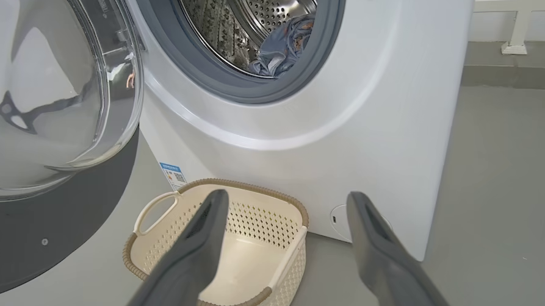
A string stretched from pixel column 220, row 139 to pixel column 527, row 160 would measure 66.6 cm.
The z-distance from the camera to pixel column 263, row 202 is 52.7 cm.
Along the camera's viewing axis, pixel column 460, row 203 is 56.7 cm out.
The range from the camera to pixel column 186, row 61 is 47.1 cm.
